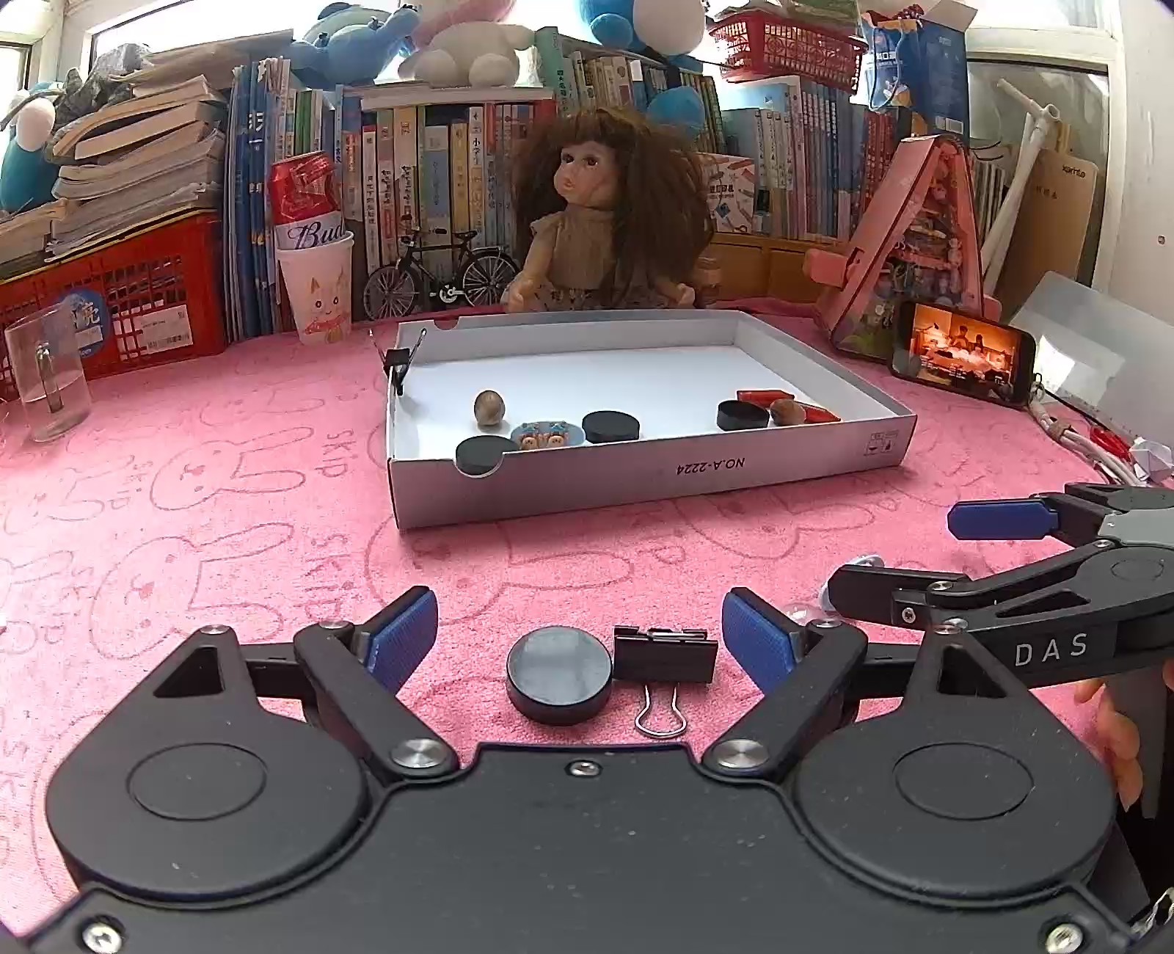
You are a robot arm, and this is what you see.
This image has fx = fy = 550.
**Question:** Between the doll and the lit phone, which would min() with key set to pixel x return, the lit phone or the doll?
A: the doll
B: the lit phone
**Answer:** A: the doll

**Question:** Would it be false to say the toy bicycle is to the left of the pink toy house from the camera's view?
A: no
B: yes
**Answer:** A: no

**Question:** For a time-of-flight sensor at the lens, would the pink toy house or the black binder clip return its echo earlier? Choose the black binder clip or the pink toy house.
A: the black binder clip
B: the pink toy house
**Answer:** A: the black binder clip

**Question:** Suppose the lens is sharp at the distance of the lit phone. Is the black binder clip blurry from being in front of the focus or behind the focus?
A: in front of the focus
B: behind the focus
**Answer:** A: in front of the focus

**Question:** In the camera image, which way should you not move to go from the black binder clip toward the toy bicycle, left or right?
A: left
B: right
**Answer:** B: right

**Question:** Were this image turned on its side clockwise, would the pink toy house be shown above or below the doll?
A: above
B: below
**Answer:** B: below

